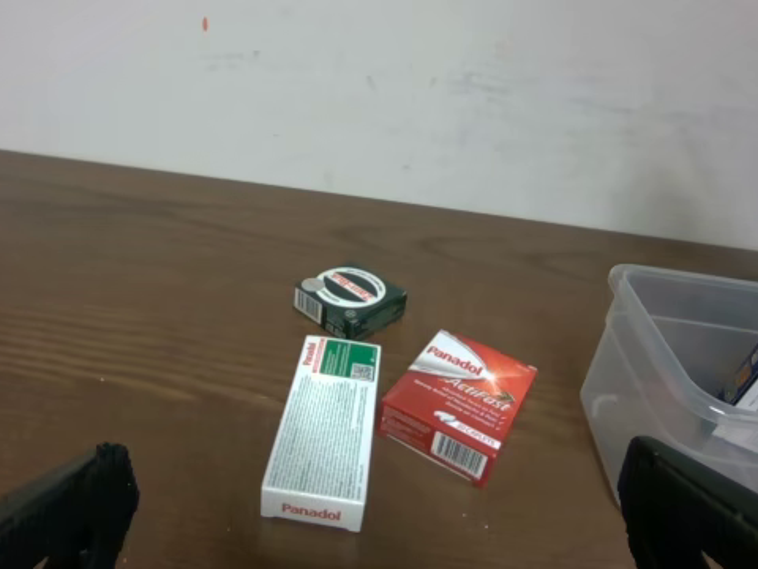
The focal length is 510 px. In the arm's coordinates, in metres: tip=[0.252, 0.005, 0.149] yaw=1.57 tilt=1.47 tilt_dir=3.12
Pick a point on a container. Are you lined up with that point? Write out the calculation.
Container: at (646, 380)
Where the gripper would land if it went straight down: below the image
Offset right in the image ≈ 0.157 m
Offset up in the image ≈ 0.134 m
Image right, in the arm's axes = (cos(yaw), sin(yaw)) = (cos(1.57), sin(1.57)) = (0.001, 1.000)
Image up, in the arm's axes = (-sin(yaw), cos(yaw)) = (-1.000, 0.001)
Move = offset right × image right + offset up × image up = 0.157 × (0.001, 1.000) + 0.134 × (-1.000, 0.001) = (-0.134, 0.157) m
Target = tip + move = (0.252, 0.005) + (-0.134, 0.157) = (0.118, 0.162) m
Distance to move = √((-0.134)² + 0.157²) = 0.206 m
Lined up (within 0.02 m)? 0.206 ≥ 0.02, so no
